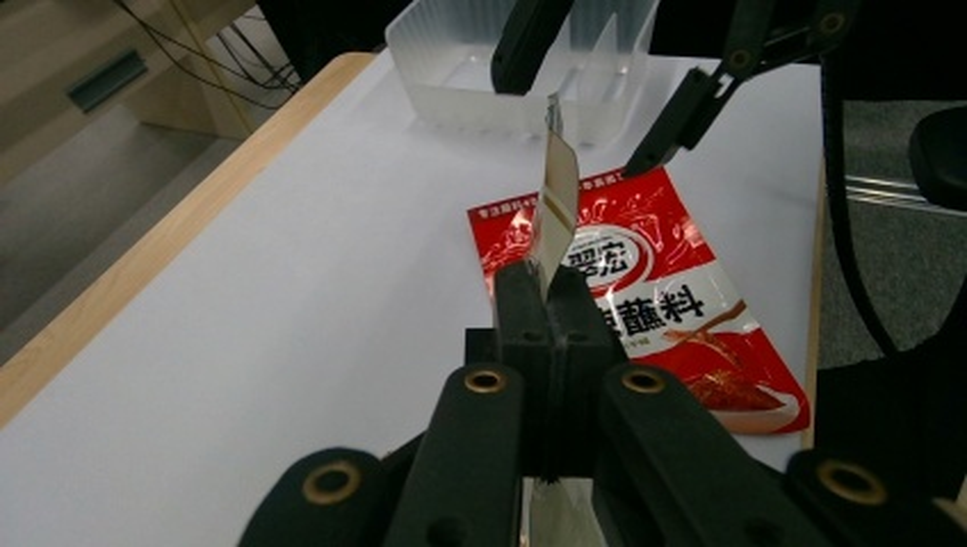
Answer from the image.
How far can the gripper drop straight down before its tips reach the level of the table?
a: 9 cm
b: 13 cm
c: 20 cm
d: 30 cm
c: 20 cm
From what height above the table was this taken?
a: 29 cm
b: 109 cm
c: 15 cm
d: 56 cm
a: 29 cm
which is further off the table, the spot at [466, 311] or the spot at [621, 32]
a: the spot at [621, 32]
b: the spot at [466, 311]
a: the spot at [621, 32]
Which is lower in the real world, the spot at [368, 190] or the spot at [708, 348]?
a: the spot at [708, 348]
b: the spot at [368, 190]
b: the spot at [368, 190]
